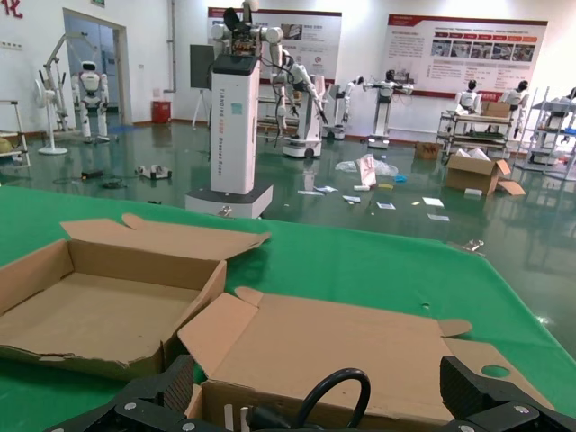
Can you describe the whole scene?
Two open cardboard boxes sit on a green surface in the foreground, with black gripper parts at the bottom edge. Behind them is a large room with a shiny green floor, several robots and some scattered packaging. Posters with red borders hang on the white walls.

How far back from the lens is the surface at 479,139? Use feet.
~19.4 feet.

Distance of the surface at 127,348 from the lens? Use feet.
~1.3 feet.

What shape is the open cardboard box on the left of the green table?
It is a shallow rectangular tray shape.

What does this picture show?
It shows open cardboard boxes on a green-covered table, with several robots standing in a large room behind it.

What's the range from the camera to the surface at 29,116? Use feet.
~16.6 feet.

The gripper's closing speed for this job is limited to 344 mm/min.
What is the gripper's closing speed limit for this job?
344 mm/min

